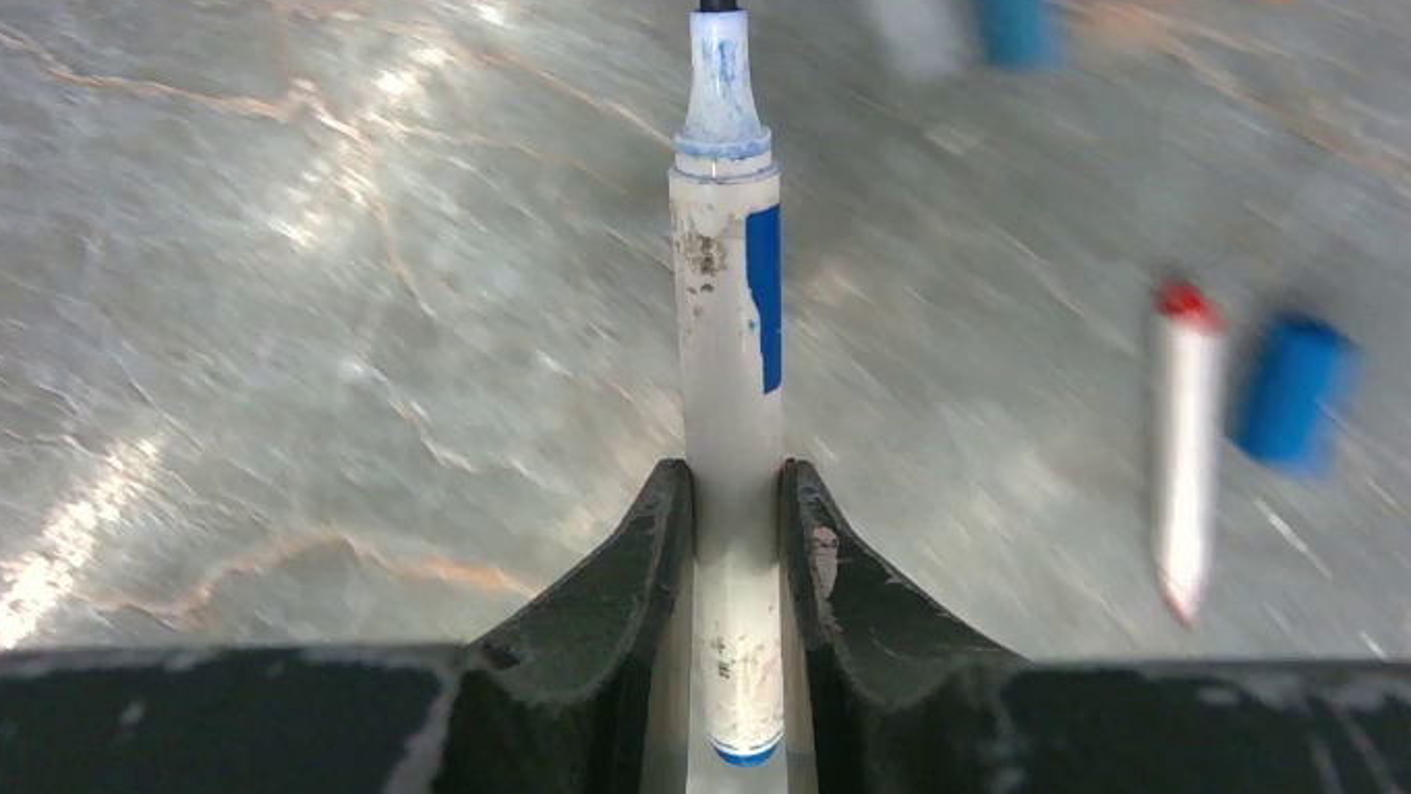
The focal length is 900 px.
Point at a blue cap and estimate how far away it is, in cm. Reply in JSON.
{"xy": [1306, 374], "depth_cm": 19.0}
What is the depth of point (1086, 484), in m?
0.212
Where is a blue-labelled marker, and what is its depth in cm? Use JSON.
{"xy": [1018, 15], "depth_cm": 15.7}
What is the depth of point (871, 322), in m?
0.189
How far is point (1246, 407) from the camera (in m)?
0.201
